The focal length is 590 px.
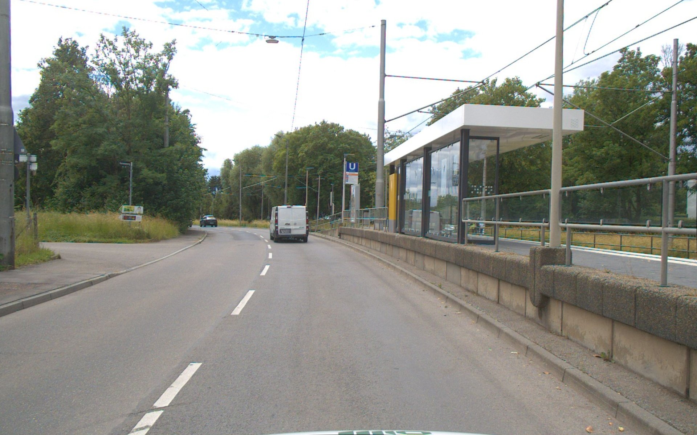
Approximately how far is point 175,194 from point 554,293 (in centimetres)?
3393

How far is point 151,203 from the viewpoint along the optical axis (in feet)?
126

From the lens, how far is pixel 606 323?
5.90 metres

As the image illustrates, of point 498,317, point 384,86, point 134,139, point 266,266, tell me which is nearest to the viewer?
point 498,317

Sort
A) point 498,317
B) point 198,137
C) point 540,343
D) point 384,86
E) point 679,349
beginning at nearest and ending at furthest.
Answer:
point 679,349 → point 540,343 → point 498,317 → point 384,86 → point 198,137

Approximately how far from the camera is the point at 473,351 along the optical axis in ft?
22.0

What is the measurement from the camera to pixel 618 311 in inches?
214

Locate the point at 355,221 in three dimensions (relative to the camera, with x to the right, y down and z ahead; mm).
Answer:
(81, 371, 29670)

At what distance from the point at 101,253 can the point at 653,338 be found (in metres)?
19.4

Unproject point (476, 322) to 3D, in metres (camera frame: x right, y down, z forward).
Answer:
(1.76, 1.50, 8.46)

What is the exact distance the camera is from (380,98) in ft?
82.5

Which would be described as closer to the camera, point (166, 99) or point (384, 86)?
point (384, 86)

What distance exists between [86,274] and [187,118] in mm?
29669

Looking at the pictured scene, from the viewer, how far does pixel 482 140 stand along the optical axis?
12336mm

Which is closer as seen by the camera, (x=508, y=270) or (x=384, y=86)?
(x=508, y=270)

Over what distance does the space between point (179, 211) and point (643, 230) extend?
35912 mm

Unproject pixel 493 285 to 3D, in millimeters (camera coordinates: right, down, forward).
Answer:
(2288, 1123, 9645)

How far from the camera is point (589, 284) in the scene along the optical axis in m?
6.08

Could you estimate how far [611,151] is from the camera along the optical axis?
39.6m

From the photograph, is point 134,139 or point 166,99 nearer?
point 134,139

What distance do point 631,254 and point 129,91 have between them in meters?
35.3

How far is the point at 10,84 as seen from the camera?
544 inches

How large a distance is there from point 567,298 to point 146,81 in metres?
36.2
